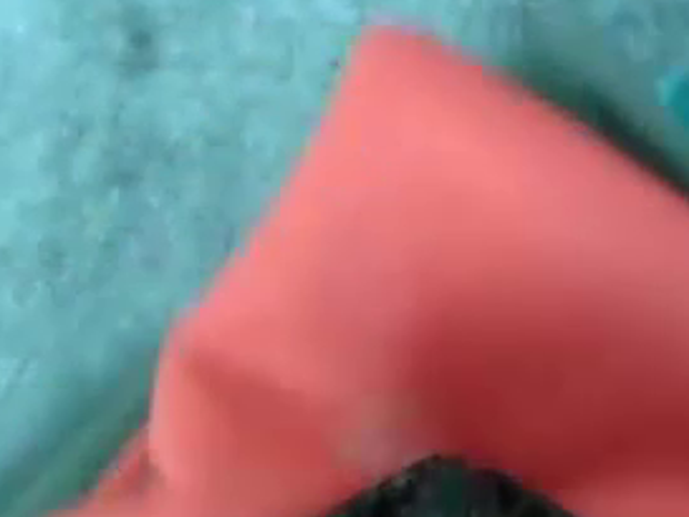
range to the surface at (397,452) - 5 in
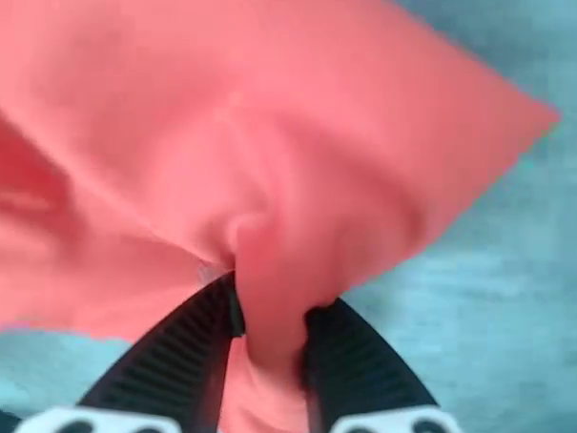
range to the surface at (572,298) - 5 in
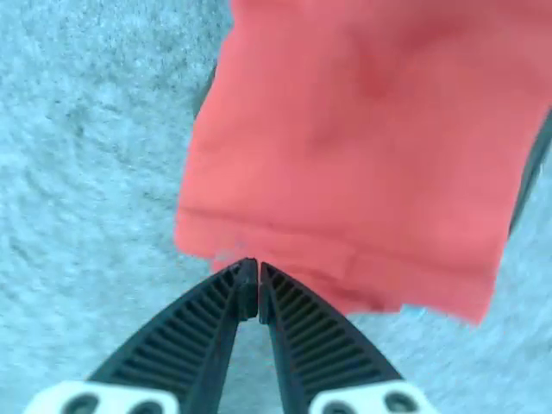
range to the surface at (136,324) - 10 in
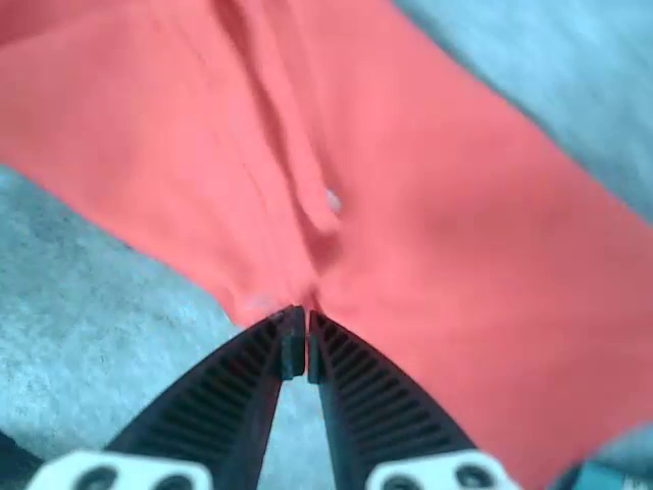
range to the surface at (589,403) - 9 in
